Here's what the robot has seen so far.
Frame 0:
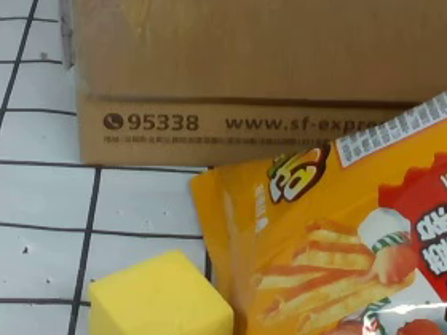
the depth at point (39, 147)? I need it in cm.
43.8cm
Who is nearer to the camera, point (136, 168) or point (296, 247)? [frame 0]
point (296, 247)
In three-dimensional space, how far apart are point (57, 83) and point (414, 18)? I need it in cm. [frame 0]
18.3cm
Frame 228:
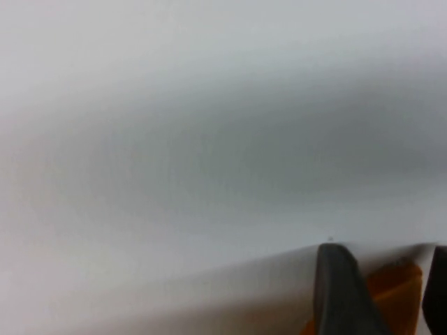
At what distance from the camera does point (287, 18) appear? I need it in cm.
9.8cm
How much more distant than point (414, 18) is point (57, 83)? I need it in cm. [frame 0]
9.3cm
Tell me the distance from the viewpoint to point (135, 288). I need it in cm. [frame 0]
32.1cm
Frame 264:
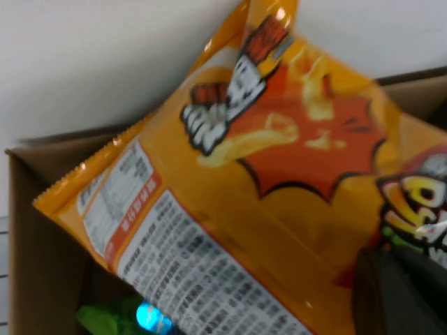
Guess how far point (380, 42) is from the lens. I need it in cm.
28.5cm
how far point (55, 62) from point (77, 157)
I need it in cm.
6.2cm
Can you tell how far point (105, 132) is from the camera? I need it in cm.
31.1cm
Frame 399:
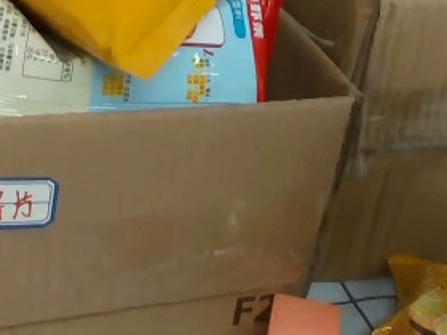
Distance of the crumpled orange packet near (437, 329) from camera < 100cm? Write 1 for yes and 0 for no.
1
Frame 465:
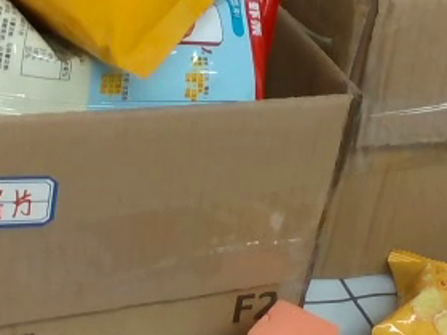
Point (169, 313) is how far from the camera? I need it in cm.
50.1cm
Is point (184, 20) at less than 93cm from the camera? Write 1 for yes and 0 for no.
1
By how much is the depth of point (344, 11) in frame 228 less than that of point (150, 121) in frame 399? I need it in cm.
32.3cm
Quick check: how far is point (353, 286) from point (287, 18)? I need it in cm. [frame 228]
6.1cm
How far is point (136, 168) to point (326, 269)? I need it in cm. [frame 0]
14.8cm
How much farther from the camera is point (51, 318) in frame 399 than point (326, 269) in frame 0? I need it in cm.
16.6cm
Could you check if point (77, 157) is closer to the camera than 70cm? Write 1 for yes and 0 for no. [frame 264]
1
